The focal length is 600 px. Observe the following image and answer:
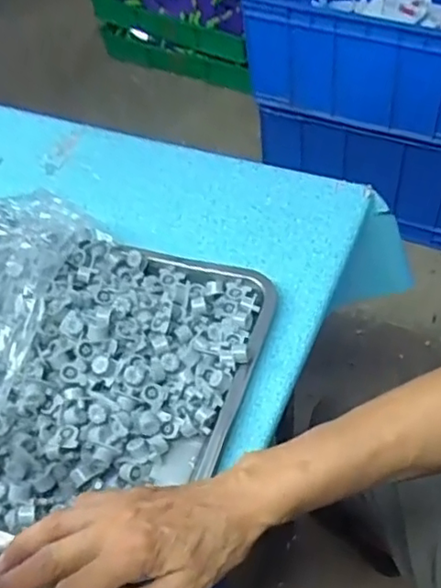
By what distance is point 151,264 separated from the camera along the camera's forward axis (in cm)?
56.7

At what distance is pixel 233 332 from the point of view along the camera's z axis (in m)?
0.507

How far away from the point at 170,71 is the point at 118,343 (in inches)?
64.96

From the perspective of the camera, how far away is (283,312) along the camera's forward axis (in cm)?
53.1

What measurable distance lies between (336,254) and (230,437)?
20.4 cm

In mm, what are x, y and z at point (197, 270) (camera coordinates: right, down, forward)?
(-19, -16, 558)

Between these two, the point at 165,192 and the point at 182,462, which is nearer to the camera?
the point at 182,462

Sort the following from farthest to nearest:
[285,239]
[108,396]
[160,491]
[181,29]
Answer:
[181,29], [285,239], [108,396], [160,491]

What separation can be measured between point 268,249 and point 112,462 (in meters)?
0.249

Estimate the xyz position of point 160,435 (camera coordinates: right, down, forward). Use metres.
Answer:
(-0.046, 0.112, 0.459)

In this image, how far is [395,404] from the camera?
38.7 centimetres

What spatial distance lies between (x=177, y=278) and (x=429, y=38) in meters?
0.838

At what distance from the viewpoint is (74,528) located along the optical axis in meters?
0.372

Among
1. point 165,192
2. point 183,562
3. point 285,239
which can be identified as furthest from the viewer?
point 165,192

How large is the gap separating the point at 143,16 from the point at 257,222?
1.428m

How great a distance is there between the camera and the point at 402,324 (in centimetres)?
134.7

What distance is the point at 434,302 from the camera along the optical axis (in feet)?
4.521

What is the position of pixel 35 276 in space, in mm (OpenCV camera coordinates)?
(-155, -9, 539)

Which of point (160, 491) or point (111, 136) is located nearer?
point (160, 491)

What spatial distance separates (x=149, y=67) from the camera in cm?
201.6

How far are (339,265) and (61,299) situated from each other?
0.244m

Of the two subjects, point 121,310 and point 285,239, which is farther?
point 285,239

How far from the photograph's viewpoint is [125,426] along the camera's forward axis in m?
0.457
